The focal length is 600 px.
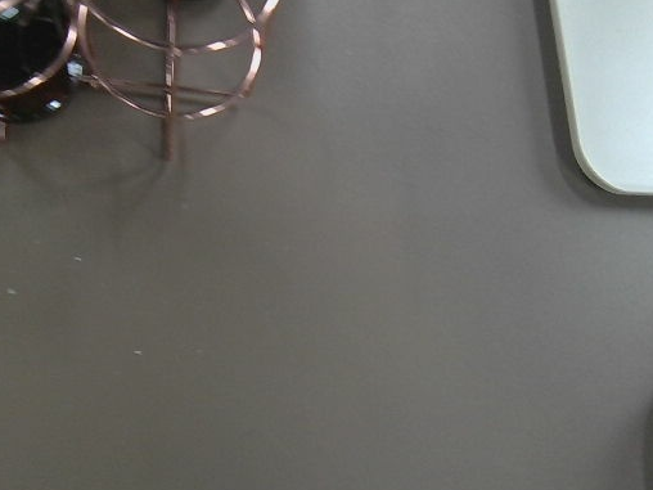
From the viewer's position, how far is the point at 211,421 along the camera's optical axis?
313 millimetres

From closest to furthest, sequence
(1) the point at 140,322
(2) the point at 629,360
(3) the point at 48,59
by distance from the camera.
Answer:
1. (3) the point at 48,59
2. (1) the point at 140,322
3. (2) the point at 629,360

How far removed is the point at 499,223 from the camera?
393mm

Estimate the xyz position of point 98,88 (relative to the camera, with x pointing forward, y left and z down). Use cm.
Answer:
(33.7, 12.9, -8.9)

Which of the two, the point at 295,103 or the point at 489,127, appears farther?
the point at 489,127

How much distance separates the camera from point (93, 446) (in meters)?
0.29

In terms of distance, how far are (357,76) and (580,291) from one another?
0.20 meters

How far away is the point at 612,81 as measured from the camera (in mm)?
446

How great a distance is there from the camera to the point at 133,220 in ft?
1.07

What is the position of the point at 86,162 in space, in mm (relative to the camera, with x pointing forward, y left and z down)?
(326, 132, -45)

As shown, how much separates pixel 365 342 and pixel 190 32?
213 millimetres

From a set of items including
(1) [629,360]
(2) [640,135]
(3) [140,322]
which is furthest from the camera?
(2) [640,135]

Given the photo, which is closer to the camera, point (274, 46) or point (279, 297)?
point (279, 297)

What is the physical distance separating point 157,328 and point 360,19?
23.8 cm

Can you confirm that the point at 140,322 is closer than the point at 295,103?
Yes

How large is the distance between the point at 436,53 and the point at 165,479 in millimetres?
314

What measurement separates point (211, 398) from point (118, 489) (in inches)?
2.50

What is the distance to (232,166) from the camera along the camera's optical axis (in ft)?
1.15

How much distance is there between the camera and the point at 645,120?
17.55 inches

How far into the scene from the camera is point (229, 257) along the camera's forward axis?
1.104 feet

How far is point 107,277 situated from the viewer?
0.32 meters

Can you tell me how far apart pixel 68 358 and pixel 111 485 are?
6.8 centimetres

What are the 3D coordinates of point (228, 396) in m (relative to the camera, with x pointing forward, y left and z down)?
(0.318, 0.053, 0.082)
